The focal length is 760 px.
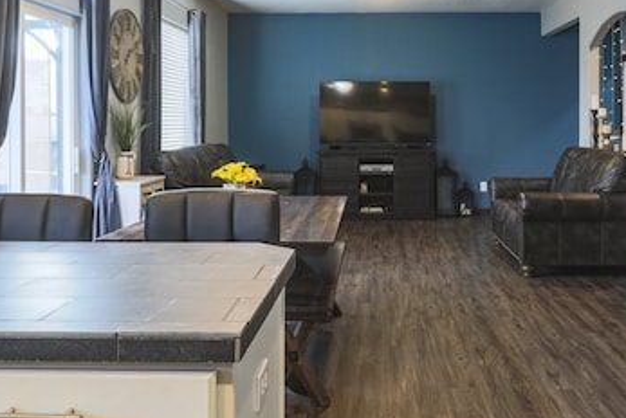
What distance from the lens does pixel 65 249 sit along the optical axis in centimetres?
208

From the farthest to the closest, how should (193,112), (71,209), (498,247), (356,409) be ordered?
(193,112)
(498,247)
(356,409)
(71,209)

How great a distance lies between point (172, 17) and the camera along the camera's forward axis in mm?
8110

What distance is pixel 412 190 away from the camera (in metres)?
10.1

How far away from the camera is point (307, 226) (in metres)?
3.67

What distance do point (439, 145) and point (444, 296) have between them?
5242 mm

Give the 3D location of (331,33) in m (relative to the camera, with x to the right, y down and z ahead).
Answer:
(0.25, -2.43, 10.50)

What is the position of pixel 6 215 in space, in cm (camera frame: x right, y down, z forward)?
(-107, 2, 277)

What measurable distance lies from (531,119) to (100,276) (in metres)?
9.42

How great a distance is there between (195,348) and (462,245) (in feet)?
22.6

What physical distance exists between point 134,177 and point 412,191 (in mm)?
4633

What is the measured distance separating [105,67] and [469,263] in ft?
11.5

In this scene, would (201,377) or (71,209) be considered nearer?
(201,377)

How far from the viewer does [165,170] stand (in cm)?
687

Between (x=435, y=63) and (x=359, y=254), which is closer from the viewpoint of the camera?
(x=359, y=254)

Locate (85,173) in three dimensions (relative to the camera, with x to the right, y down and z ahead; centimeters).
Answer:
(-169, -27, 583)

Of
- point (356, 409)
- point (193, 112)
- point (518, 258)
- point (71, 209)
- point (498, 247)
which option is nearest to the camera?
point (71, 209)

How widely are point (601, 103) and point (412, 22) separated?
2.84 m

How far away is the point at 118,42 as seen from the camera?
6322 mm

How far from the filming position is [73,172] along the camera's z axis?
227 inches

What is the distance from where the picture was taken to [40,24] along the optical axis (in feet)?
17.5

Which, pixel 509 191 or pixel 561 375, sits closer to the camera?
pixel 561 375

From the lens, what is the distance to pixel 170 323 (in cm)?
121
